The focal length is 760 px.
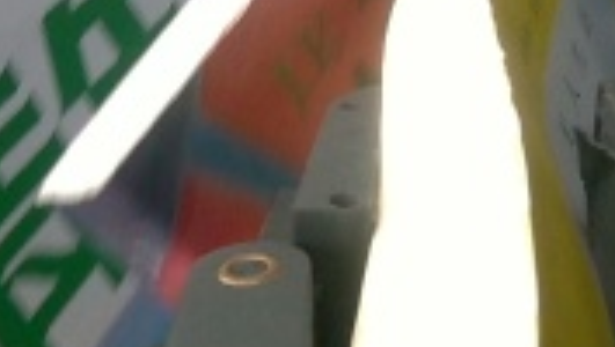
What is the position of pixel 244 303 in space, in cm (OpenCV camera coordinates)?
(-0.5, 1.1, 6.8)

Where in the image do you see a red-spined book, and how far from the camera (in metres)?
[290, 50], 0.099 metres

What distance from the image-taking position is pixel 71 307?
177mm

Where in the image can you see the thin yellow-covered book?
(481, 199)

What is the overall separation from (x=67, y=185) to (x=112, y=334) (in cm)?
9.0

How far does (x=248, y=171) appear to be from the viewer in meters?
0.089

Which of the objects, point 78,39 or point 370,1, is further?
point 78,39

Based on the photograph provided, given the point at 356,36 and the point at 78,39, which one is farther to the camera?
the point at 78,39

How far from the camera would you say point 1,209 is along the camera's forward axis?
167mm

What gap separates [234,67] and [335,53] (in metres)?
0.015

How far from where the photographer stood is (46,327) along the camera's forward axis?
6.81 inches

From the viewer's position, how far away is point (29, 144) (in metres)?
0.170

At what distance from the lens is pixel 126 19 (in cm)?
18.2

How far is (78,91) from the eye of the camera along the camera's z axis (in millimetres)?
177

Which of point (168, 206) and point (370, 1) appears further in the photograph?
point (370, 1)

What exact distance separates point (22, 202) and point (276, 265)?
0.112 m

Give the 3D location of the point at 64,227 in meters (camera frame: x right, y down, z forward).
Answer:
(-0.051, 0.011, 0.175)

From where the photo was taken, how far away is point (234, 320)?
0.066 metres

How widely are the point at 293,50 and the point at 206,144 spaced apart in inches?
0.67
